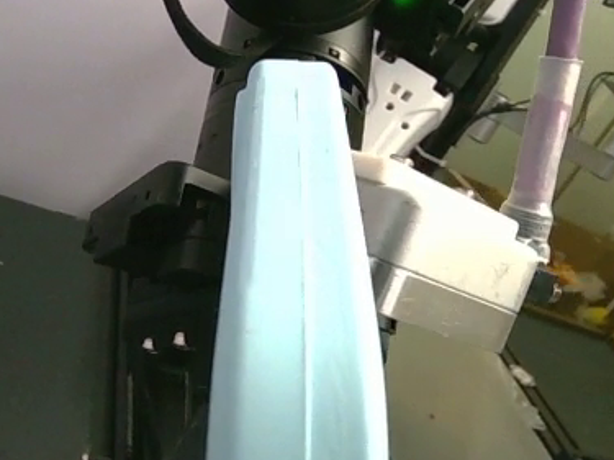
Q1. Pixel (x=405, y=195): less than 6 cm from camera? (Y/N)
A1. N

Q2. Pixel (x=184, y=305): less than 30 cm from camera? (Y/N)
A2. Y

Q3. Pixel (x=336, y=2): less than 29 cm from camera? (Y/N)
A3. Y

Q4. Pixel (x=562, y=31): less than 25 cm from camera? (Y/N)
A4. Y

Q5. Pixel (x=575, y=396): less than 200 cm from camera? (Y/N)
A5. N

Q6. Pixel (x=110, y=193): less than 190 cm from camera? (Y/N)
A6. Y

